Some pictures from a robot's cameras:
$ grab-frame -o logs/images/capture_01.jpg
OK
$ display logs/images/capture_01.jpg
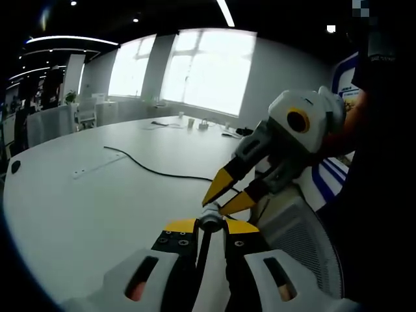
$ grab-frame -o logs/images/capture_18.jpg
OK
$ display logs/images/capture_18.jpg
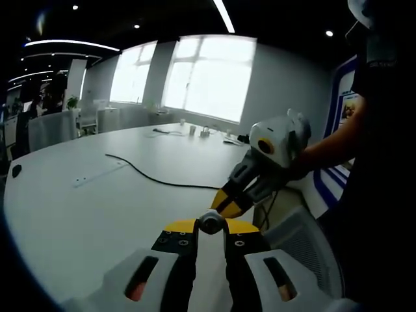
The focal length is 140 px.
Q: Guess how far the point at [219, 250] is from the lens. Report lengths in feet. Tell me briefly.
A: Close to 0.9 ft.
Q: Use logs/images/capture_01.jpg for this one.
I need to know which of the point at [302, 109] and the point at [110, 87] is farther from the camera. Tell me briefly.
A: The farther one is the point at [110, 87].
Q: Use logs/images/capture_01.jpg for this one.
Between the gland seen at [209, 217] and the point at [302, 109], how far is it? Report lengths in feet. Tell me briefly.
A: ~0.4 ft
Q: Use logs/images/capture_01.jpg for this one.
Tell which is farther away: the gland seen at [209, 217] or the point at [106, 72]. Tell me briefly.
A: The point at [106, 72] is farther.
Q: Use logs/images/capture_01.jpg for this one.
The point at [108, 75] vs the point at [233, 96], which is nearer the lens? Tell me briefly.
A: Should be the point at [233, 96].
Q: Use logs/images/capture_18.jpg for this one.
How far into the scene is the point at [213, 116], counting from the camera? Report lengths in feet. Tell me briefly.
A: Depth: 8.4 ft.
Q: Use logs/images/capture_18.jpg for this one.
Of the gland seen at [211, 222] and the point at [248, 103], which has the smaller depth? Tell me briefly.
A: The gland seen at [211, 222], I think.
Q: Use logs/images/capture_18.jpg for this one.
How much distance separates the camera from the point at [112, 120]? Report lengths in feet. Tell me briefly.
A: Estimated at 9.4 ft.
